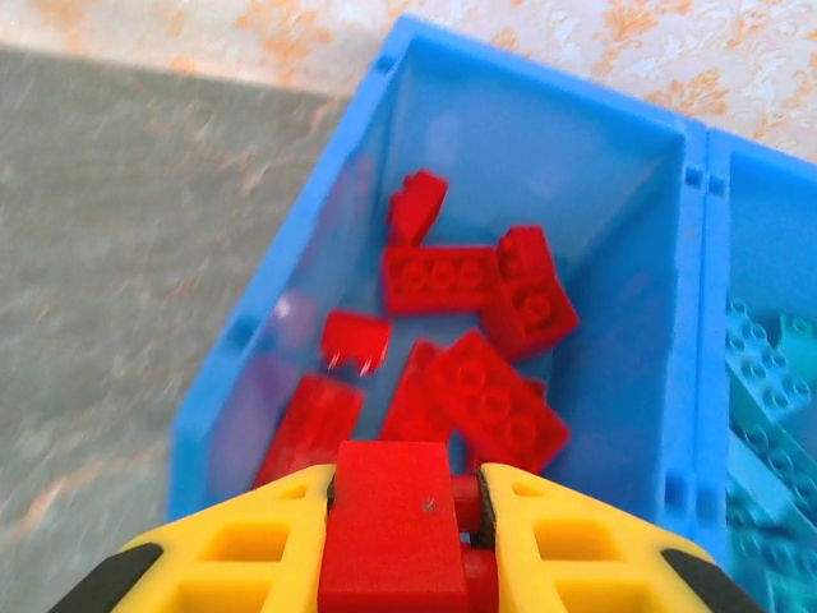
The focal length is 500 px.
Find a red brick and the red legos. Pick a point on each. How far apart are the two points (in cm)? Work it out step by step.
Red brick: pixel (389, 543), depth ~ 6.8 cm
Red legos: pixel (492, 397), depth ~ 22.8 cm
Offset in the image plane ~ 4.3 cm
Depth offset = 22.8 - 6.8 = 16.0 cm
Distance = sqrt(offset in the image plane**2 + depth offset**2) = sqrt(4.3**2 + 16.0**2) = 16.6 cm
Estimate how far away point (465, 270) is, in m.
0.28
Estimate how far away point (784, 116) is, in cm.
36.7
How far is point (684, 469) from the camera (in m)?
0.15
